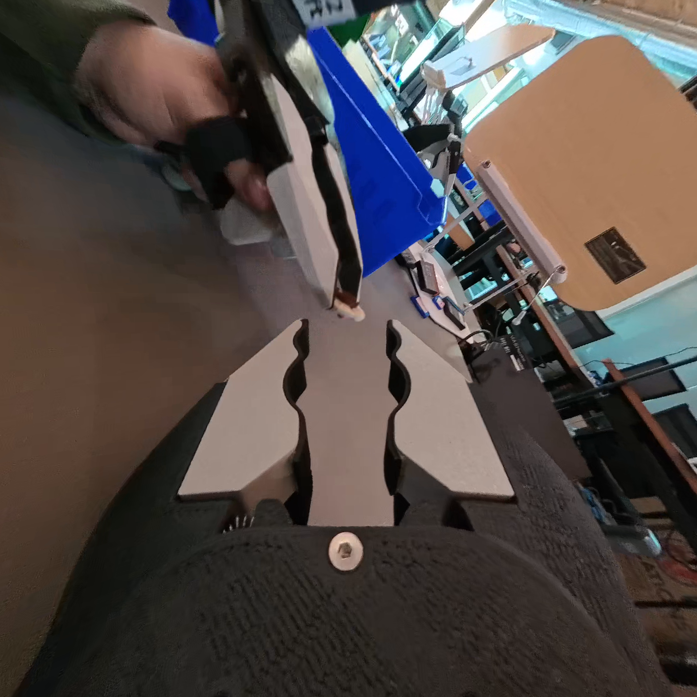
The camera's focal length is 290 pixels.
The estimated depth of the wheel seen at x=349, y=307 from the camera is 15.4cm.
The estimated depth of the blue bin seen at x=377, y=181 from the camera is 27.3cm.
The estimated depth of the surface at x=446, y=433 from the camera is 7.6cm.
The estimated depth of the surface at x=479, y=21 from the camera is 485.7cm.
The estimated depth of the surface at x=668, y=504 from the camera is 111.9cm.
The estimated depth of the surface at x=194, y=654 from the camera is 4.0cm.
